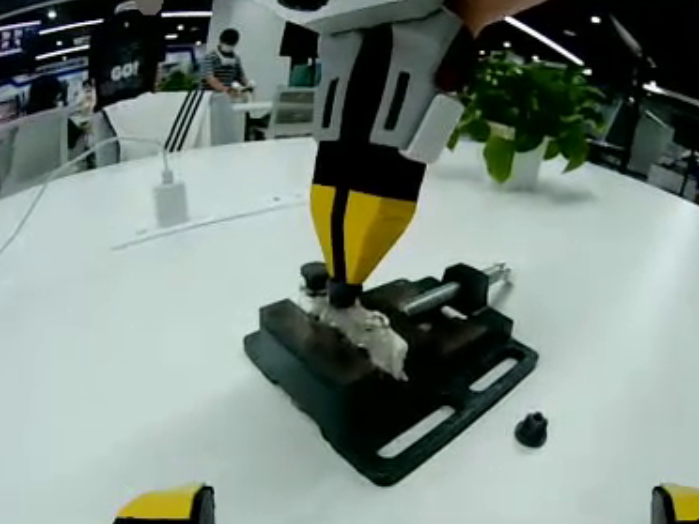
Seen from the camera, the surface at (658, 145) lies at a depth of 389.8 cm.
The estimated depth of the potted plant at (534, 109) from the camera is 65.5 cm.
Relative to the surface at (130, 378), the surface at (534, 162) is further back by 50.7 cm.
